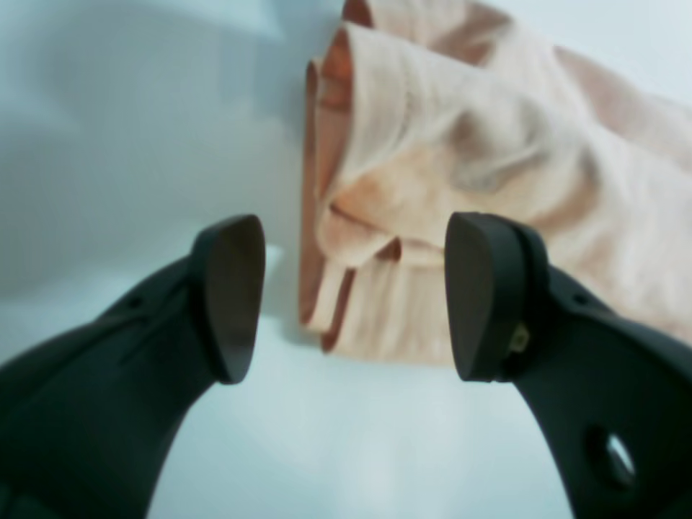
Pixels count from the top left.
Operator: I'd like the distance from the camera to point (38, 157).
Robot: Roughly 5.8 in from the viewpoint.
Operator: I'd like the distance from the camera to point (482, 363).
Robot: Roughly 3.4 in from the viewpoint.
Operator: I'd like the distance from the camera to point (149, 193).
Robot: Roughly 6.2 in from the viewpoint.
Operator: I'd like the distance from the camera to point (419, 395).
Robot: Roughly 7.7 in from the viewpoint.
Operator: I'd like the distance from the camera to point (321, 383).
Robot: Roughly 7.2 in from the viewpoint.
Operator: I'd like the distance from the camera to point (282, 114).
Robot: Roughly 6.7 in from the viewpoint.
